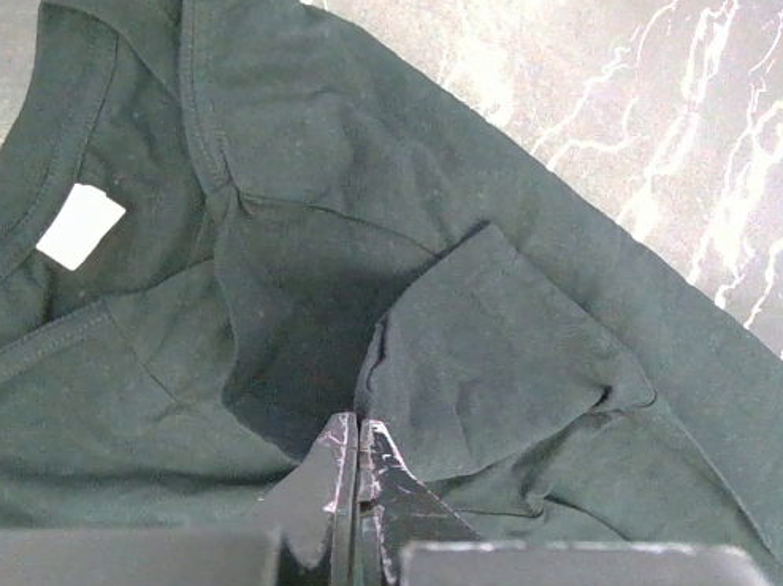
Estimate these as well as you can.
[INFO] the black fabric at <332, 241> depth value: 26.9 cm.
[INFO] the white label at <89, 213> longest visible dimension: 3.4 cm.
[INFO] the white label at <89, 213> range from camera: 24.7 cm.
